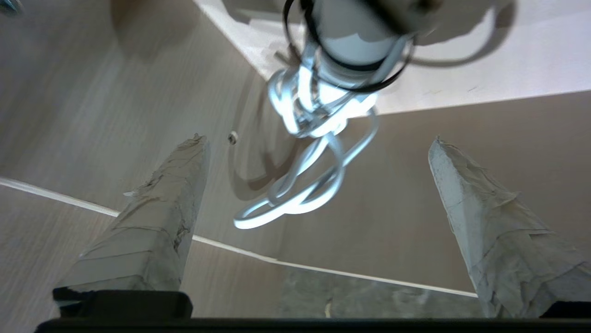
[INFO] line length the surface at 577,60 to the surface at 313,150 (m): 0.163
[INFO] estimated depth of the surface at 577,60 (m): 0.159
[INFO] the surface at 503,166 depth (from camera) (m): 0.180
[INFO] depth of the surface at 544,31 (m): 0.148
